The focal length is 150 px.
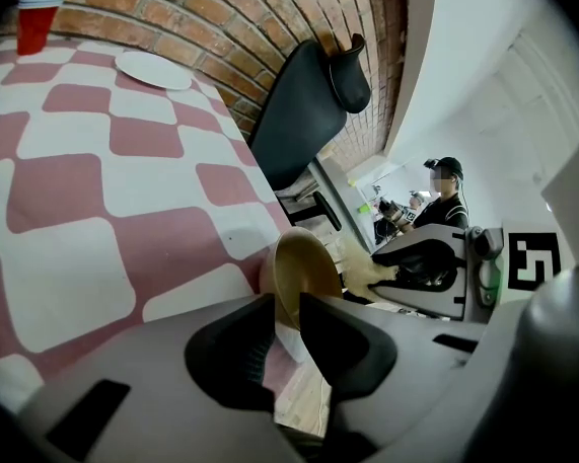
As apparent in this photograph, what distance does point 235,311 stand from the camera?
0.07 m

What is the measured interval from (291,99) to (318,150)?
0.39 m

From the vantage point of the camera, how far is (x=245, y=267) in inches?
6.21

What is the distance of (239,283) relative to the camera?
144 millimetres

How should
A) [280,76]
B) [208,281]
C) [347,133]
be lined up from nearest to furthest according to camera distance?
[208,281]
[280,76]
[347,133]

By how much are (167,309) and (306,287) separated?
0.436ft

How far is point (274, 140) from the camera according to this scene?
0.42 meters

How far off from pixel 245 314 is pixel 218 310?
15 mm

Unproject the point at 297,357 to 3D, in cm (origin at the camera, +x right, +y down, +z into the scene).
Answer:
(0.9, 14.4, 15.0)

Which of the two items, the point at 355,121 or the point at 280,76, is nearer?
the point at 280,76

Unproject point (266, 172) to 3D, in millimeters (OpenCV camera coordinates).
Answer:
(-88, -220, 547)

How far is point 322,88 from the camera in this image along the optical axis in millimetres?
363

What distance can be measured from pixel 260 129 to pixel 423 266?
43.9 centimetres

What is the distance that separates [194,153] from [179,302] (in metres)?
0.17

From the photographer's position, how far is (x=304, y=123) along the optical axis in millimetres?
450

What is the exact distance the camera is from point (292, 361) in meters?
0.14

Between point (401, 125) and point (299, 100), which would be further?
point (401, 125)

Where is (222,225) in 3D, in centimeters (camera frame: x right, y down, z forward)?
(-7.2, -0.6, 15.7)

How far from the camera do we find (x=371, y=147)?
1614 mm

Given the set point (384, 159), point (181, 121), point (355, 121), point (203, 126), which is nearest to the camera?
point (181, 121)

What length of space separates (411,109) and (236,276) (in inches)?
53.74

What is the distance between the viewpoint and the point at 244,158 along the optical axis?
0.24 metres

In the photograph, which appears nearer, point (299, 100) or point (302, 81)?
point (302, 81)
